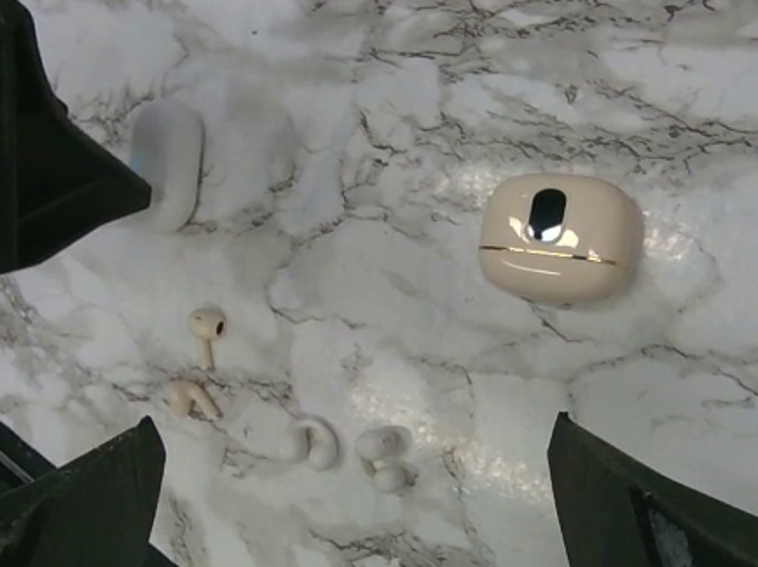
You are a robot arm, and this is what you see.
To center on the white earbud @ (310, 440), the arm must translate left.
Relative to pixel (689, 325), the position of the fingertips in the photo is lower.
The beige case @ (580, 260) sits 12.3 cm from the gripper's fingertips.
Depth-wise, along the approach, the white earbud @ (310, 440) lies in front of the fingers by 9.1 cm.
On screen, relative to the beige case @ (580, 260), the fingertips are lower.
